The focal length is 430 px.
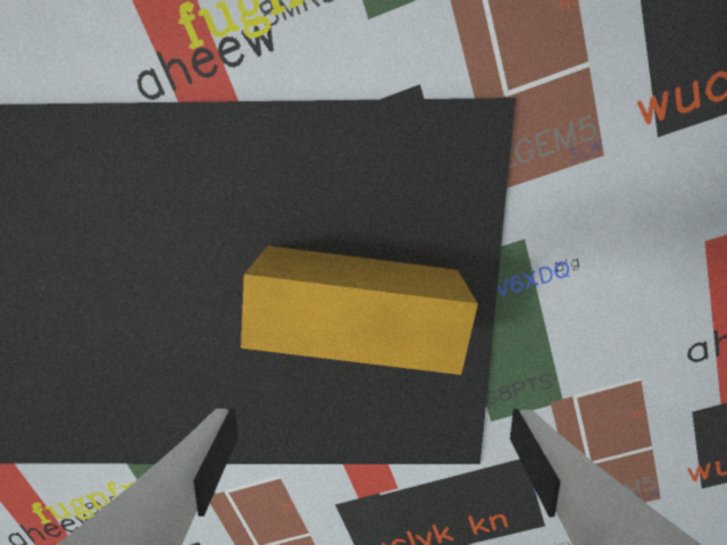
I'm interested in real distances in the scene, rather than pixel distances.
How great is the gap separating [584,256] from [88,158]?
0.297 m

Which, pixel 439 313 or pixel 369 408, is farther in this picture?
pixel 369 408

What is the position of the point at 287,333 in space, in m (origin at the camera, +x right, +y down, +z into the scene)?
(-0.039, 0.031, 0.221)

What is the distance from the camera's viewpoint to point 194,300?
273mm

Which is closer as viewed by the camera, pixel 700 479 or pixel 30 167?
pixel 30 167

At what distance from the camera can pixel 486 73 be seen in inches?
9.07

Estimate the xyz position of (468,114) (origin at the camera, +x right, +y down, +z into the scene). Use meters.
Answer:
(0.057, -0.086, 0.235)

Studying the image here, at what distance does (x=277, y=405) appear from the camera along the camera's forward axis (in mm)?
298

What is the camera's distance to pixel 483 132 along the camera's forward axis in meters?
0.237

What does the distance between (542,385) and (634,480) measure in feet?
0.370

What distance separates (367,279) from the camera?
0.226 metres

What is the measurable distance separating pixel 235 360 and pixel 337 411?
0.078 m

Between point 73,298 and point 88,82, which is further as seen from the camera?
point 73,298

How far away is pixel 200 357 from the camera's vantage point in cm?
28.6

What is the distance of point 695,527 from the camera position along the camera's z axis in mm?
332

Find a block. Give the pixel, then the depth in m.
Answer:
(357, 310), 0.216 m

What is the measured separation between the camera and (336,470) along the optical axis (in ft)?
1.046
